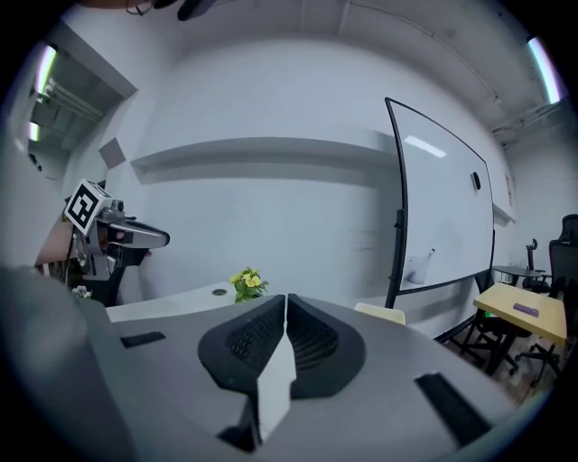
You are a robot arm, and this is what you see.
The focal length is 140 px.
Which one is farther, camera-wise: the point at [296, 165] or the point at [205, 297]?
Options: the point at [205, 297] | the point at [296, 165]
the point at [296, 165]

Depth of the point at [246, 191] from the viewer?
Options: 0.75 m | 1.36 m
0.75 m

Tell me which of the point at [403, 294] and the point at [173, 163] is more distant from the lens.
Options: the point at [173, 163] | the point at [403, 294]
the point at [173, 163]

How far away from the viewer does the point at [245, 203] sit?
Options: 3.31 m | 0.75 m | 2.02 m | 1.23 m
0.75 m

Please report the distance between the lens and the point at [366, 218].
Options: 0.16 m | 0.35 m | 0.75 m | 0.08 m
0.75 m

